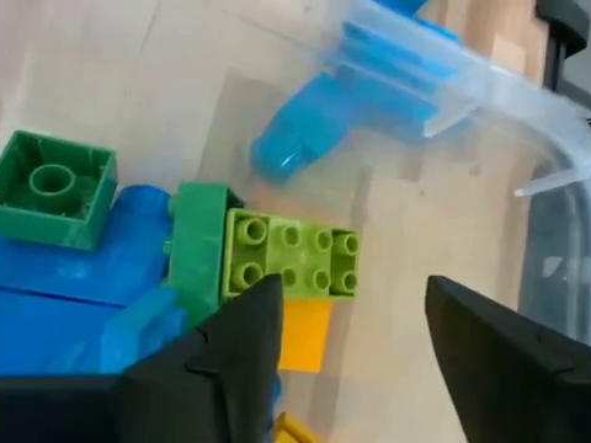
Judging by the photo, is the light-green block at (289, 256) more to the left or more to the right than the dark-green block at (47, 186)?
A. left
B. right
B
Relative to the light-green block at (289, 256), is the dark-green block at (47, 186) up or down in the image?
A. down
B. up
B
gripper goes 0.03 m forward, fingertips past the light-green block at (289, 256)?
A. Yes
B. No
B
do the fingertips undershoot the dark-green block at (47, 186) when the gripper goes 0.02 m forward?
A. Yes
B. No
A
